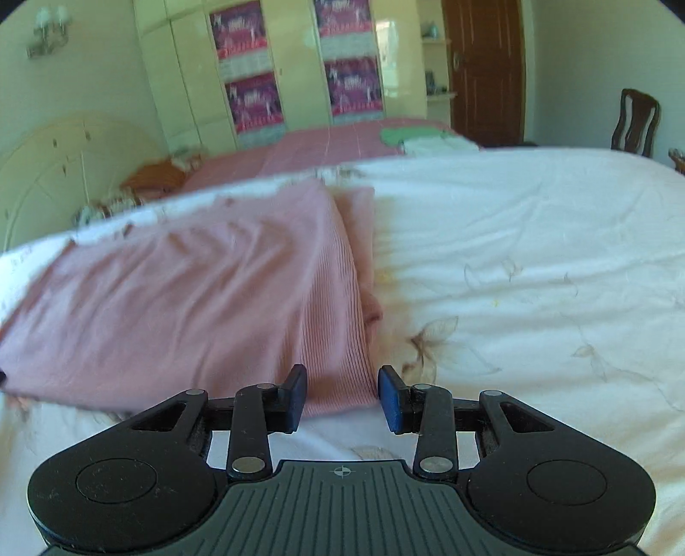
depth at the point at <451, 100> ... 7.6 feet.
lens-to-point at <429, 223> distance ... 0.9 feet.
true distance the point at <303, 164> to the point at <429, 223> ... 3.5 feet.
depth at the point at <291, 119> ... 6.8 feet.
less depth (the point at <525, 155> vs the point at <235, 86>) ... The point at <525, 155>.
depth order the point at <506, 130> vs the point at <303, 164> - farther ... The point at <506, 130>.
